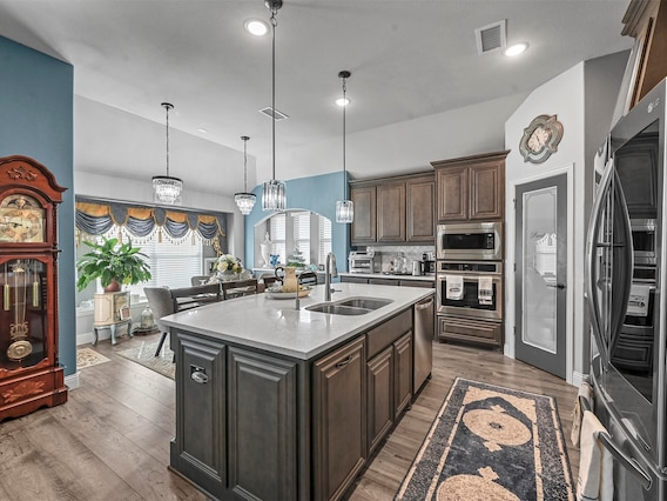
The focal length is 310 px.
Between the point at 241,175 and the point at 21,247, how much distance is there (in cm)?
421

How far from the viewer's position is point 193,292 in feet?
10.8

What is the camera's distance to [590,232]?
120cm

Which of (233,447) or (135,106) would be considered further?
(135,106)

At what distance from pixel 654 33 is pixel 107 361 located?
543cm

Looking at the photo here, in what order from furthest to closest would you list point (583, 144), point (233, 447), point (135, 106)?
point (135, 106), point (583, 144), point (233, 447)

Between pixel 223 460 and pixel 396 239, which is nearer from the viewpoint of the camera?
pixel 223 460

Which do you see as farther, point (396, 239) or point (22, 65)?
point (396, 239)

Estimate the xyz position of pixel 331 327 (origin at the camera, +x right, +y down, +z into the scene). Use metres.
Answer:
(-0.01, 0.42, 1.73)

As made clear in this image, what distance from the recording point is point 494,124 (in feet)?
13.8

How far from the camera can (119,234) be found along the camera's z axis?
521 centimetres

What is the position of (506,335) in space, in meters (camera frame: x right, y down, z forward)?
(2.20, 1.08, 4.02)

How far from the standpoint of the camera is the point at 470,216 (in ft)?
13.9

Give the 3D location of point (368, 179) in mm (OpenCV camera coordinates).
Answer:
(592, -1220, 5404)

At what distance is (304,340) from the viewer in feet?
4.90

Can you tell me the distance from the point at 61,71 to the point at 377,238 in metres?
4.35

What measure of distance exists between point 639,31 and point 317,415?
296cm

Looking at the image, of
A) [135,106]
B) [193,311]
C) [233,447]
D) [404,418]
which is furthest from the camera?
[135,106]

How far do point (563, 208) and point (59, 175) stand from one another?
4.97m

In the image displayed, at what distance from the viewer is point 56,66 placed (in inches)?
113

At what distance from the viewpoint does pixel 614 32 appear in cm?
267

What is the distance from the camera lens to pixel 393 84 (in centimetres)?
355

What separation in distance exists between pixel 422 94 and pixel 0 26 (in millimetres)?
3967
